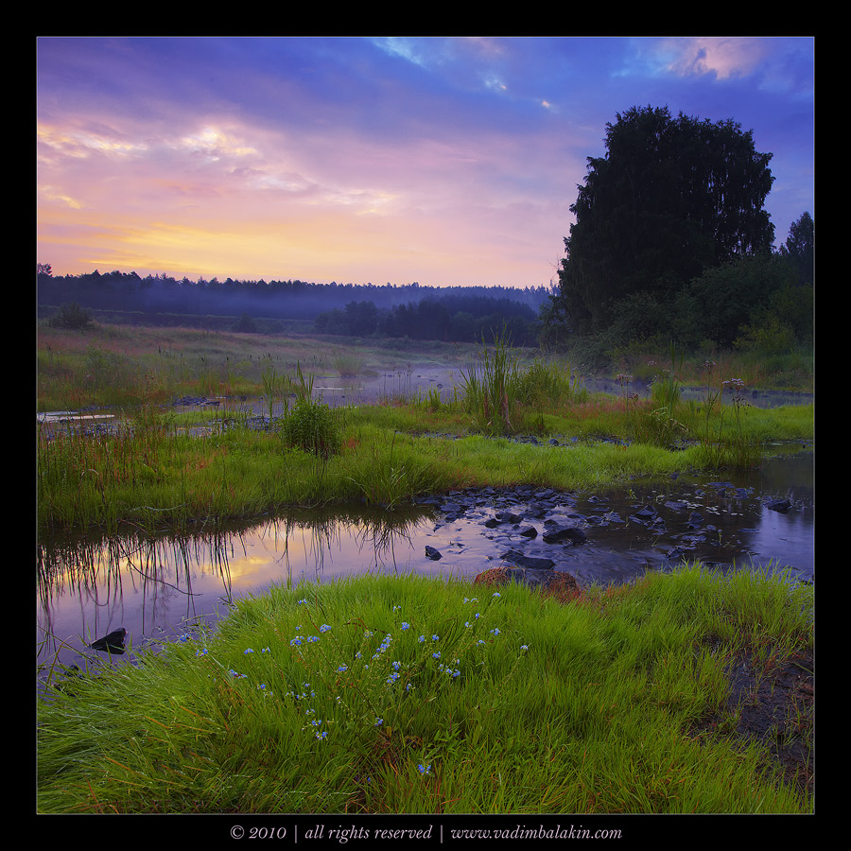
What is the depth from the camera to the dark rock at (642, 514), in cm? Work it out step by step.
Edges: (630, 516), (657, 514)
True size parallel to the image plane: about 27.5 cm
Size in the image = sqrt((657 - 630)^2 + (516 - 514)^2) = 27 px
Focal length: about 490 px
Distance = focal length * true size / size in the image = 490 * 27.5 / 27 = 499.1 cm
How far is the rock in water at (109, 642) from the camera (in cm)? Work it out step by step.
Edges: (89, 646), (125, 646)
True size parallel to the image plane: about 19.1 cm
Size in the image = 125 - 89 = 36 px
Distance = focal length * true size / size in the image = 490 * 19.1 / 36 = 260.0 cm
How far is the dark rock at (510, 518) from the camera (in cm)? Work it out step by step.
Edges: (494, 516), (522, 519)
True size parallel to the image plane: about 28.8 cm
Size in the image = sqrt((522 - 494)^2 + (519 - 516)^2) = 28 px
Distance = focal length * true size / size in the image = 490 * 28.8 / 28 = 504.0 cm
